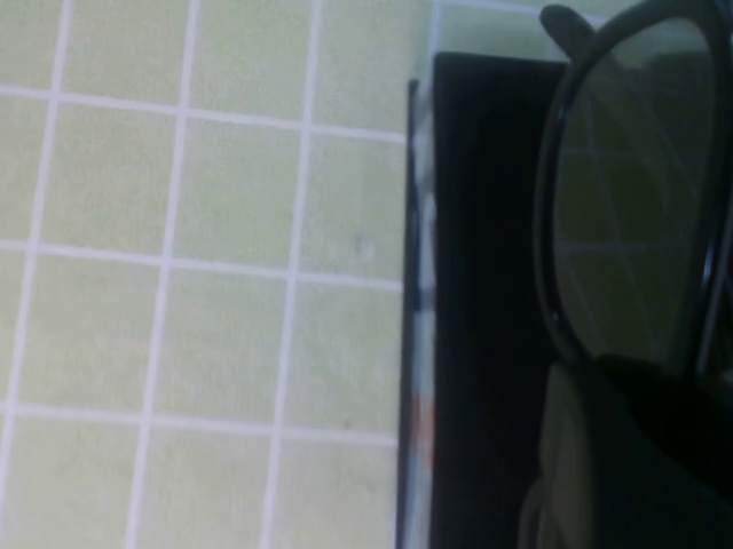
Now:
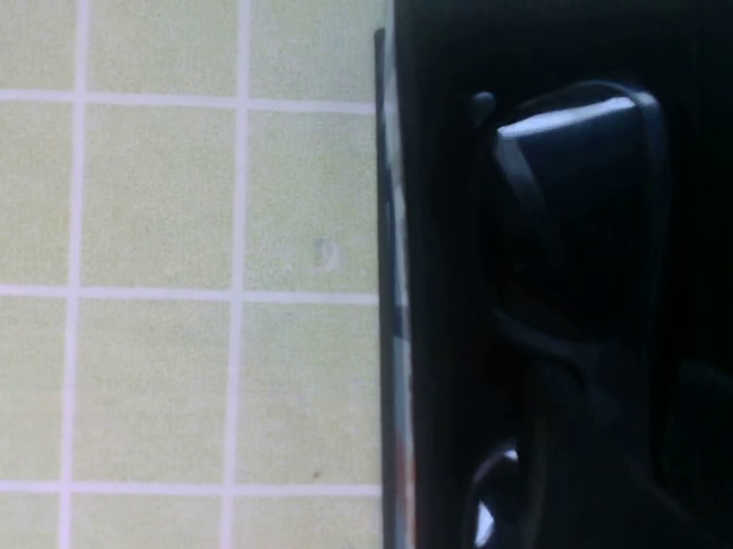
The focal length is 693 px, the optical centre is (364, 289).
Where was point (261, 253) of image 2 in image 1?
[315, 244]
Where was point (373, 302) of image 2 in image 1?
[399, 289]
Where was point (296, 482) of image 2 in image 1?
[330, 426]
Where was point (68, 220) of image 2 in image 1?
[164, 207]
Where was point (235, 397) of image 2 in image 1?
[286, 356]
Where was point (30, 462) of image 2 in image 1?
[118, 397]
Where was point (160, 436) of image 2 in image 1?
[225, 382]
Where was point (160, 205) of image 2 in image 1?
[238, 200]
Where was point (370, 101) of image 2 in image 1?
[402, 133]
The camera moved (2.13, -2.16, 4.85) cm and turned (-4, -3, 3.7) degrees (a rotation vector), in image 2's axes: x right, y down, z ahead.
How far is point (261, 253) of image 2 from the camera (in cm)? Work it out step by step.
Match in image 1: (315, 244)
Lens distortion: small
Without the rotation = (315, 244) rotated by (4, 3, -3.7) degrees = (347, 197)
Shift in x = 347 - 261 = 86 px
Pixels from centre = 347 - 364 = -17 px
Depth = (focal length * move right - pixels from centre * move ahead) / shift = (693 * 2.13 - (-17) * 4.85) / 86 = (1476.09 - (-82.45)) / 86 = 1558.54 / 86 = 18.1 cm
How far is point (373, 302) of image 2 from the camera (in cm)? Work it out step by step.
Match in image 1: (399, 289)
Lens distortion: small
Without the rotation = (399, 289) rotated by (4, 3, -3.7) degrees = (434, 237)
Shift in y = 237 - 302 = -65 px
Pixels from centre = 237 - 289 = -52 px
Depth = (focal length * move down - pixels from centre * move ahead) / shift = (693 * (-2.16) - (-52) * 4.85) / (-65) = (-1496.88 - (-252.2)) / (-65) = -1244.68 / (-65) = 19.1 cm
